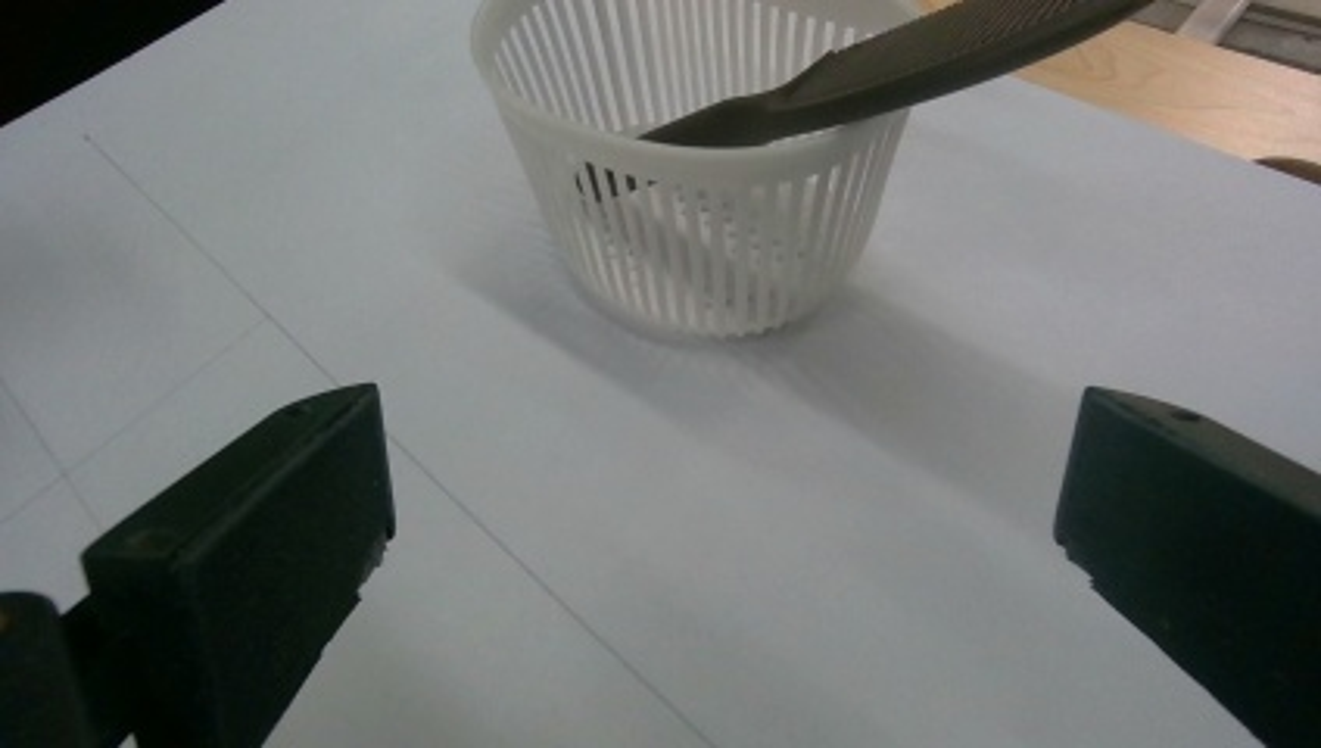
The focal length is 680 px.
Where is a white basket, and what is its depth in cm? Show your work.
Position in the image: (711, 254)
Opposite edges: (528, 168), (886, 168)
Span in the image = 886 − 528 = 358 px
Actual span ≈ 11.1 cm
Distance = focal length × actual span ÷ span in the image = 680 × 11.1 ÷ 358 = 21.1 cm
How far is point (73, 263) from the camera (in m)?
0.32
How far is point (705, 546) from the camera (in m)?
0.21
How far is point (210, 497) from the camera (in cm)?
6.3
